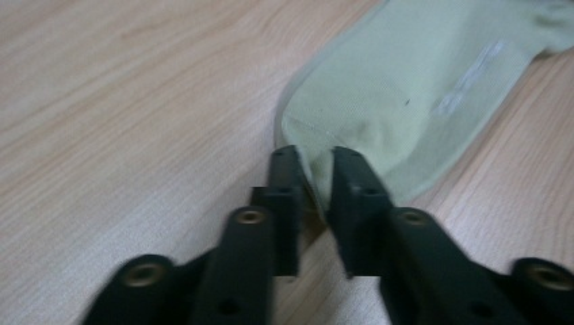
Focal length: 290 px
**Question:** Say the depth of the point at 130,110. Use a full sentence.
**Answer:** In camera coordinates, the point at 130,110 has a depth of 5.3 inches.

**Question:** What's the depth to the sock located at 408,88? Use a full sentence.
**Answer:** The sock located at 408,88 lies at roughly 4.9 inches from the camera.

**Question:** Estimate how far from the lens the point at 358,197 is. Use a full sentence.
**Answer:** The estimated depth of the point at 358,197 from the camera is 2.9 inches.

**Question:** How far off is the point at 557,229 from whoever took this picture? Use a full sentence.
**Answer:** The distance between the lens and the point at 557,229 is 4.7 inches.

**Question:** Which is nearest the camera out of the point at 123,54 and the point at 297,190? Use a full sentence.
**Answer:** When the point at 123,54 and the point at 297,190 are compared by distance to the camera, the closer is the point at 297,190.

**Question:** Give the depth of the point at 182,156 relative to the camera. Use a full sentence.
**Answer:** The photo places the point at 182,156 at a depth of 5.0 inches.

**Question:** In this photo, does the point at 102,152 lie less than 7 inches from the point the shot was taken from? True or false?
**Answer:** True

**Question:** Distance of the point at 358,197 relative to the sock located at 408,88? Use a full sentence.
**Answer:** From the sock located at 408,88 to the point at 358,197 it is 2.9 inches.

